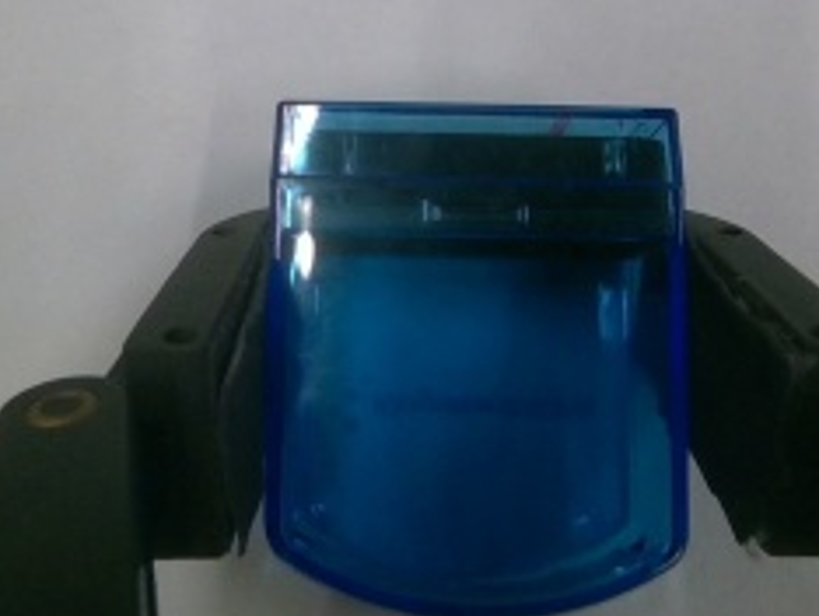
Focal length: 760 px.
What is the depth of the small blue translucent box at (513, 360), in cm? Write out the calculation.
True size ≈ 4.2 cm
Edges: (271, 360), (680, 360)
Size in pixels = 680 - 271 = 409 px
Distance from the camera = focal length * true size / size in pixels = 760 * 4.2 / 409 = 7.8 cm
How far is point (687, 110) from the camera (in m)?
0.12
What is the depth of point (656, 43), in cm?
12.1
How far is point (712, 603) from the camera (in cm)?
9.8
